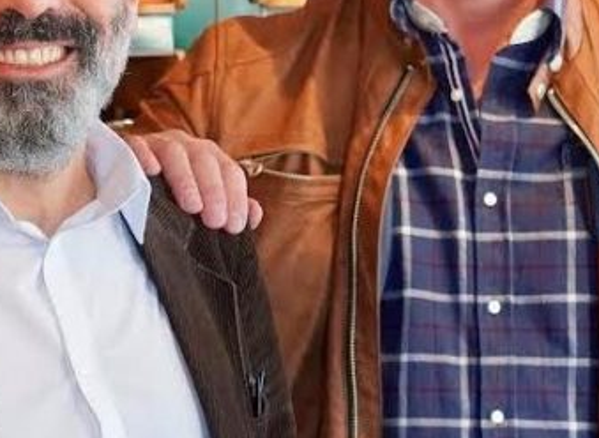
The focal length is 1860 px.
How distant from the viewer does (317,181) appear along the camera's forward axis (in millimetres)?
2065

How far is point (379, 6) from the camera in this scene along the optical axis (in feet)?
6.99

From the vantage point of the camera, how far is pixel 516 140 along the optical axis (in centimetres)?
205

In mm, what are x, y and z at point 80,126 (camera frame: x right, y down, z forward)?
(-190, -80, 1600)

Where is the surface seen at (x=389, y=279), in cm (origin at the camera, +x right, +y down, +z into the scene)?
(10, 7, 202)

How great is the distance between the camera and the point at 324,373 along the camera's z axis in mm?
2043

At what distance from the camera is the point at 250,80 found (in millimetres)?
2157

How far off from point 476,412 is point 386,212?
23 centimetres

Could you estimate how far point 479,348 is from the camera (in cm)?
201

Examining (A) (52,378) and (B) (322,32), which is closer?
(A) (52,378)

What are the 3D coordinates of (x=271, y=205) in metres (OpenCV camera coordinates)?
(-0.03, -0.01, 2.08)

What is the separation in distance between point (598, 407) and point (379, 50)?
46 cm

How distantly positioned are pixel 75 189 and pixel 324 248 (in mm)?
432

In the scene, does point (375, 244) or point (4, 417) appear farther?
point (375, 244)

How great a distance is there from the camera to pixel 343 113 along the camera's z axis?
211cm

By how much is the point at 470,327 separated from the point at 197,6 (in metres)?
0.82

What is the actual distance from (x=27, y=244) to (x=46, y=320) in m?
0.07

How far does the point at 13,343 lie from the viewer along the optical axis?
1.55 metres

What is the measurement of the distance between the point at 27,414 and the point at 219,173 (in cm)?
40

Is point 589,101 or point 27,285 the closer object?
point 27,285

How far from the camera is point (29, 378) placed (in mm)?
1547
